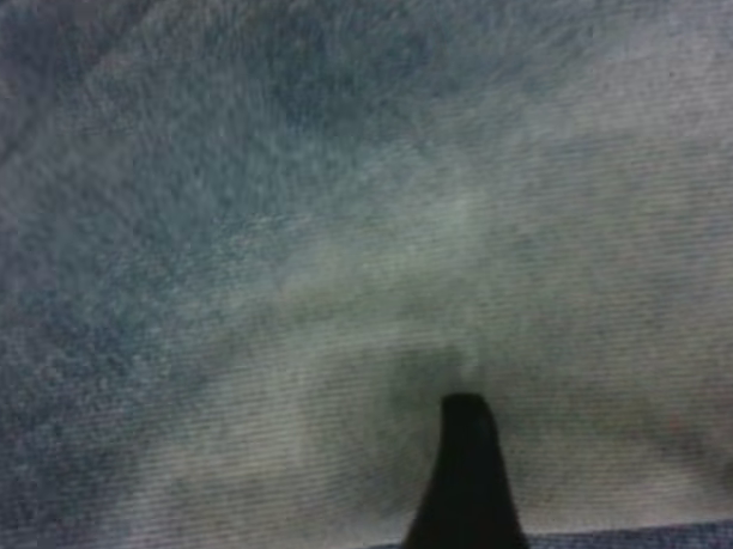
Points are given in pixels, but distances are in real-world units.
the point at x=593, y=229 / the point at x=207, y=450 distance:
7.7 centimeters.
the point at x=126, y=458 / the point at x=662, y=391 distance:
9.3 centimeters.
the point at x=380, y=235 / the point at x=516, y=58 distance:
3.9 centimeters.
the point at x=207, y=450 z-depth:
12.7 centimeters.
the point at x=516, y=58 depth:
12.8 centimeters.
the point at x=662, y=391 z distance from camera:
12.6 centimeters.
